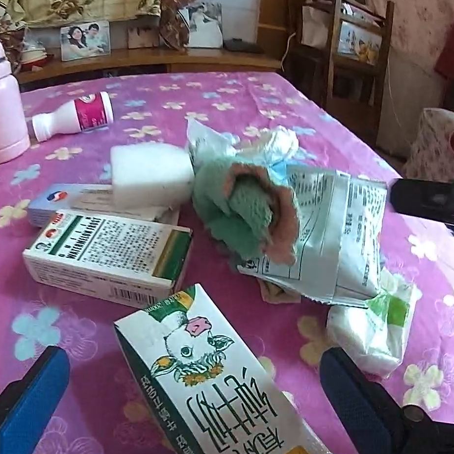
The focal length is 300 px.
<question>For a two-finger grasp, how wide is the white sponge seen at x=150, y=174?</question>
<answer>56 mm</answer>
<question>What's the camera's distance to the pink label?</question>
<answer>339 mm</answer>
<question>Tell me how far into the scene the white sponge seen at x=150, y=174 sits, measured from the camera.</question>
<answer>196 mm</answer>
